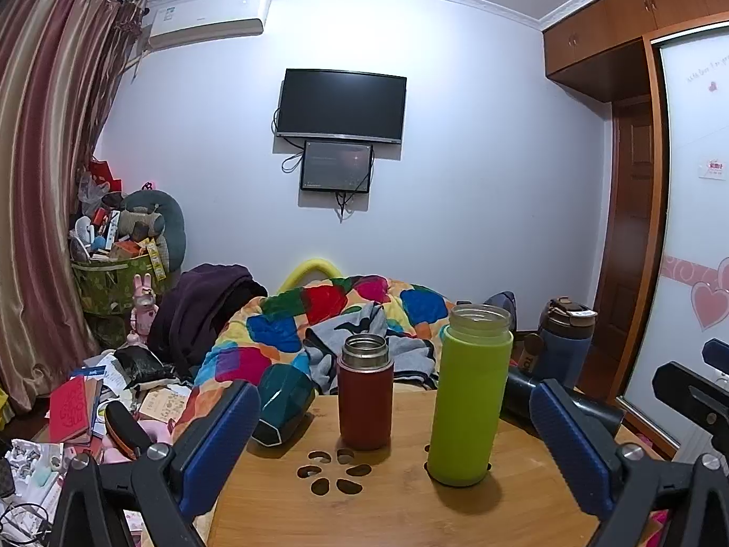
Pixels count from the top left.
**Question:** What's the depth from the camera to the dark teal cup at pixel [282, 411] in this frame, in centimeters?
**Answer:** Roughly 32.6 centimeters.

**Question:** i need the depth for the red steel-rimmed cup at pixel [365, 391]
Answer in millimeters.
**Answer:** Roughly 318 millimeters.

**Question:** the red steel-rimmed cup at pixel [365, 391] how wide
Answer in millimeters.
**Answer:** Roughly 57 millimeters.

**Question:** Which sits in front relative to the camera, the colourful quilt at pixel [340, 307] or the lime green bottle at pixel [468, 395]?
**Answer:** The lime green bottle.

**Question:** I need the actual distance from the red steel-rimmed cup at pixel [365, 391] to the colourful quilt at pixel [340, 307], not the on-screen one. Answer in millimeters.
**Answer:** Roughly 669 millimeters.

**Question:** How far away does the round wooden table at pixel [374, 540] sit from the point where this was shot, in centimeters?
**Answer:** Roughly 21.7 centimeters.

